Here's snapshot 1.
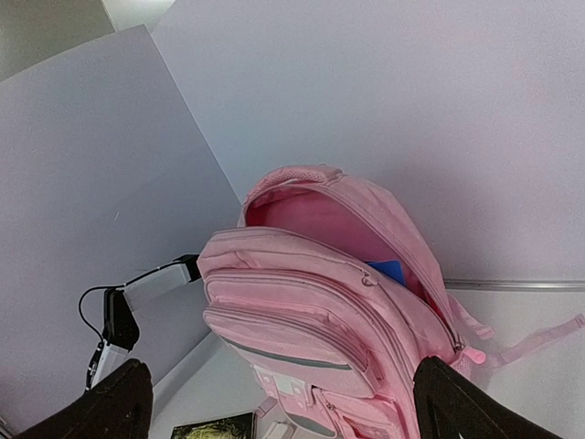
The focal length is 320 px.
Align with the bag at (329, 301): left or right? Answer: right
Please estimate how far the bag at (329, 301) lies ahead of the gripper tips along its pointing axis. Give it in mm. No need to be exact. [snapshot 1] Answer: 144
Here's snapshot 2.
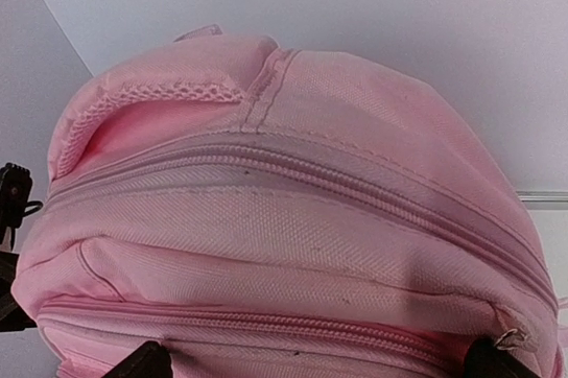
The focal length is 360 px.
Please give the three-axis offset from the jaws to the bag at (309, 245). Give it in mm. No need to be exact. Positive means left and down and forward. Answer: 5, -35, 10
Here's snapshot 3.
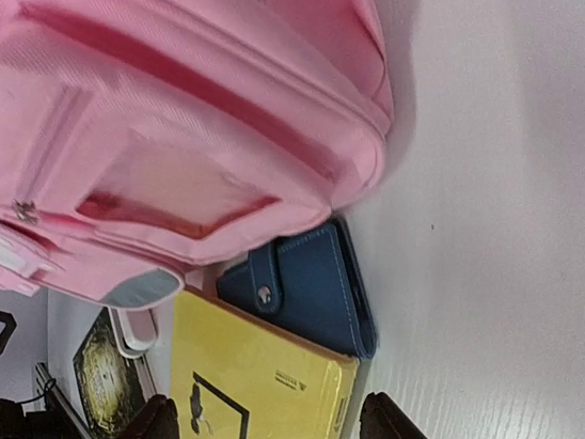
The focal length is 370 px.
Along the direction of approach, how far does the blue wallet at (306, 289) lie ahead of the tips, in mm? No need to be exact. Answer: 102
